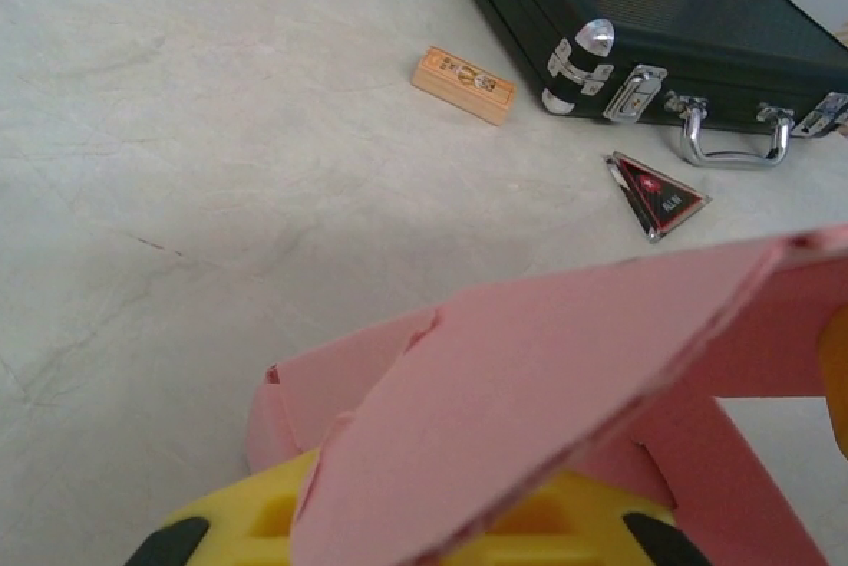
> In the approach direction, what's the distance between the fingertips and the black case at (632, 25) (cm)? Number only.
29.2
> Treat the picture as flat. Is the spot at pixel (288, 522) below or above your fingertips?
below
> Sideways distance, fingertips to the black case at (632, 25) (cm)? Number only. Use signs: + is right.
13.4
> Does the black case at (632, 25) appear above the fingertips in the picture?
yes
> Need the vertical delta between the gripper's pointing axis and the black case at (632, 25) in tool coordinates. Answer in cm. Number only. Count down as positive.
-4.4
